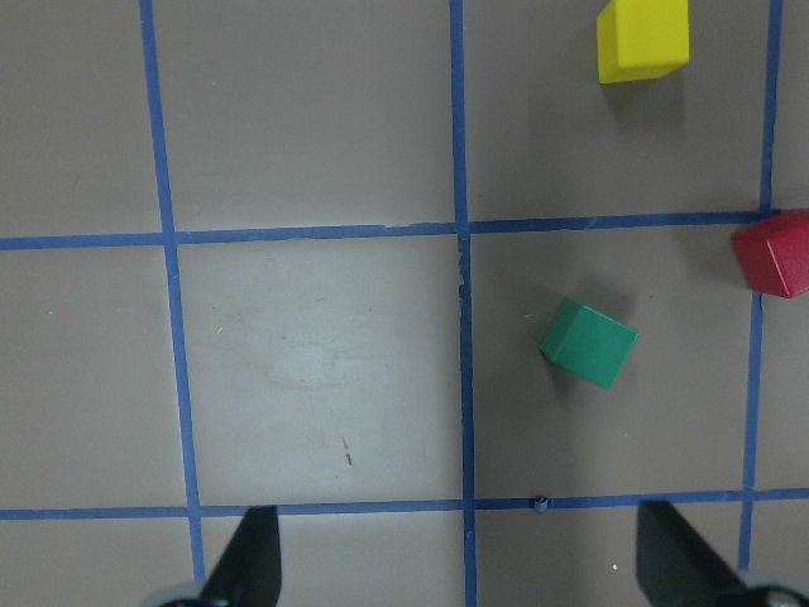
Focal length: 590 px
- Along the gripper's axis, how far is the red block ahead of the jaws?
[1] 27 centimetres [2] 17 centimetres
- 1
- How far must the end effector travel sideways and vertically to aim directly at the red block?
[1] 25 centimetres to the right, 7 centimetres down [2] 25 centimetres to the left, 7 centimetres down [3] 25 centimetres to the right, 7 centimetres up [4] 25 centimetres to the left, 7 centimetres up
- 3
